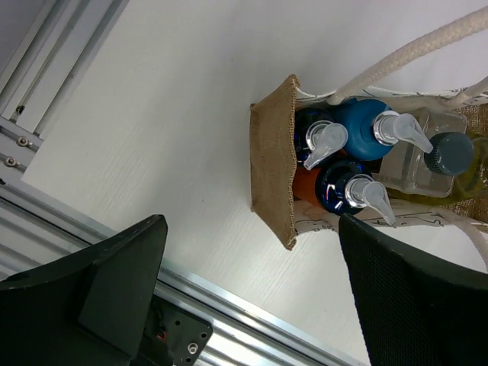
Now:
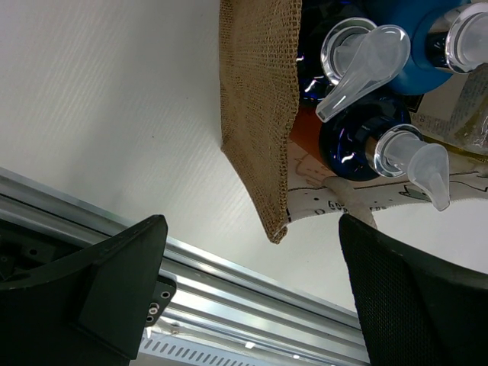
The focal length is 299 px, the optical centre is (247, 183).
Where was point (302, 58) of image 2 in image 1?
[298, 141]
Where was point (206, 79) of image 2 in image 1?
[241, 161]
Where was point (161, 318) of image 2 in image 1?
[199, 361]
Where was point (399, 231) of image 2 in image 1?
hidden
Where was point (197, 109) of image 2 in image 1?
[234, 182]
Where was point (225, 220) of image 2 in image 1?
[254, 270]
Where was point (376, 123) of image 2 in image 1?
[348, 176]
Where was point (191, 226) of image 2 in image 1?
[227, 274]
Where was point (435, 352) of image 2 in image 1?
on the gripper
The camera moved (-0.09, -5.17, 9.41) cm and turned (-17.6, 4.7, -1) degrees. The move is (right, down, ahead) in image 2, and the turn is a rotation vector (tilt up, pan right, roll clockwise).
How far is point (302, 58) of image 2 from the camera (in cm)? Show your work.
Match in image 1: (298, 141)
Lens distortion: small
Without the rotation = (298, 141) rotated by (17.6, -4.7, 1) degrees = (278, 42)
Shift in x = 278 - 302 = -24 px
Pixels from centre = 278 - 247 = 31 px
Depth = (focal length · move right - pixels from centre · move ahead) / shift = (299 · (-0.09) - 31 · 9.41) / (-24) = (-26.91 - 291.71) / (-24) = -318.62 / (-24) = 13.3 cm
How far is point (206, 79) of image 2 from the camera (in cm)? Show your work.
Match in image 1: (241, 161)
Lens distortion: small
Without the rotation = (241, 161) rotated by (17.6, -4.7, 1) degrees = (216, 63)
Shift in y = 63 - 79 = -16 px
Pixels from centre = 63 - 183 = -120 px
Depth = (focal length · move down - pixels from centre · move ahead) / shift = (299 · (-5.17) - (-120) · 9.41) / (-16) = (-1545.83 - (-1129.2)) / (-16) = -416.63 / (-16) = 26.0 cm
